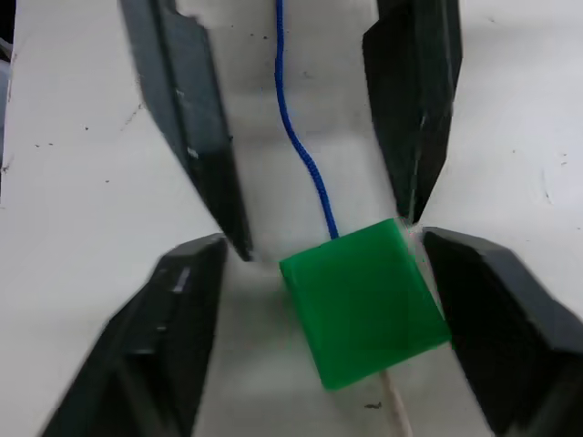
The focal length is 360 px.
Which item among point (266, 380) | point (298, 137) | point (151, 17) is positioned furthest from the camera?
point (298, 137)

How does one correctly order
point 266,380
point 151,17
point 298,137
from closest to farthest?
point 151,17 → point 266,380 → point 298,137

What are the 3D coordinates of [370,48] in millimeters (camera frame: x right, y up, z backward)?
(21, 45, -96)

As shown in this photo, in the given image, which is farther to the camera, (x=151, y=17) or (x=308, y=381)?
(x=308, y=381)

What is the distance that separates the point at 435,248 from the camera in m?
0.097

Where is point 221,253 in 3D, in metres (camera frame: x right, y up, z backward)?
(-0.019, -0.010, -0.095)

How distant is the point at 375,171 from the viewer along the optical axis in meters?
0.112

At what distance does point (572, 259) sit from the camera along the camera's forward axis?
10.5cm

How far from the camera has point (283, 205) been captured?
0.357 feet

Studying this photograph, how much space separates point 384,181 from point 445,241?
1.13 inches

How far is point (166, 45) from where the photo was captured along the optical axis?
0.225 ft

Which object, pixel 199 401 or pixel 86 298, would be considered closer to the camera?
pixel 199 401

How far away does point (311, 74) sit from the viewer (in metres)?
0.122

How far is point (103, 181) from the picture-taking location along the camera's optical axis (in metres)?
0.112

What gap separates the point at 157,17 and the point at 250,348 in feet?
0.262

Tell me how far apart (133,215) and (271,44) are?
2.97 inches

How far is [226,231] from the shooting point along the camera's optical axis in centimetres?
8.8

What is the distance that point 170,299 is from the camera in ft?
0.217

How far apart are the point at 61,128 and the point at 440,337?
131 mm

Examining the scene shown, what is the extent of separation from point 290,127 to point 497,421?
94 mm

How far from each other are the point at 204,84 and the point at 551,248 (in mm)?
109

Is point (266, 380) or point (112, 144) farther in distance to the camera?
point (112, 144)

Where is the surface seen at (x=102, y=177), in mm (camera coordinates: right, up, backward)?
(-60, 12, -113)
